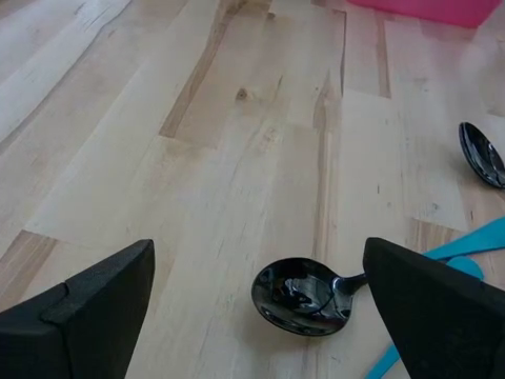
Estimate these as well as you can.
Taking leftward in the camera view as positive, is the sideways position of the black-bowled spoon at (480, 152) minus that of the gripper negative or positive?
Negative
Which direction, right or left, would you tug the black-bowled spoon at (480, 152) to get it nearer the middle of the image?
Left
